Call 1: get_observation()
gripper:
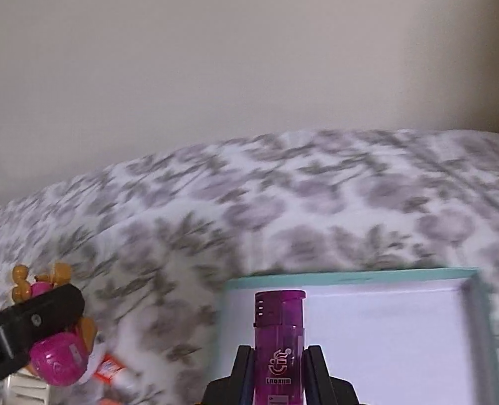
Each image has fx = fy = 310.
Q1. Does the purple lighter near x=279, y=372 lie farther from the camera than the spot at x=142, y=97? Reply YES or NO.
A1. NO.

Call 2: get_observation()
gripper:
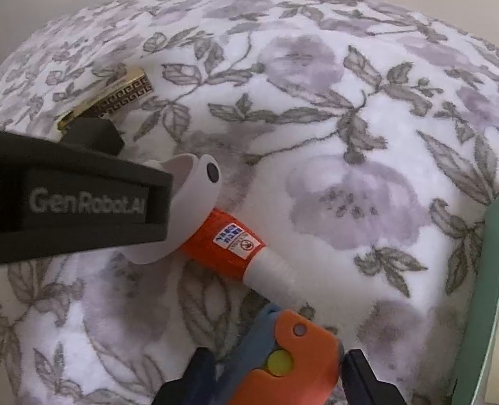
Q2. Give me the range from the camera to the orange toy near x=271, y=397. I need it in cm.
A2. About 9 cm.

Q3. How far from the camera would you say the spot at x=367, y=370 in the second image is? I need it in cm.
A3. About 8 cm.

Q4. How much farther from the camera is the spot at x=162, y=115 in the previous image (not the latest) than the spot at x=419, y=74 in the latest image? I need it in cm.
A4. 27 cm.

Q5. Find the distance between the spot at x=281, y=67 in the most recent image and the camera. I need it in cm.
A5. About 22 cm.

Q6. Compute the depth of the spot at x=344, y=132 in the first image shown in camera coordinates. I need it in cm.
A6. About 42 cm.

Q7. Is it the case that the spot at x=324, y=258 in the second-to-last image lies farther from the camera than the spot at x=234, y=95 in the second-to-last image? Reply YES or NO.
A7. NO.

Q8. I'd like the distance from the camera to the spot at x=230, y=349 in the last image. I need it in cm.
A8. About 13 cm.

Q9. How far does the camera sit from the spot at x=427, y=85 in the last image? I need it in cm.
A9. About 20 cm.

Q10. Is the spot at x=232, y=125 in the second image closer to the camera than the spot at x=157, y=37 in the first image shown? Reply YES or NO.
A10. YES.

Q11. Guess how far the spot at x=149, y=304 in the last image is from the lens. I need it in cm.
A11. About 14 cm.

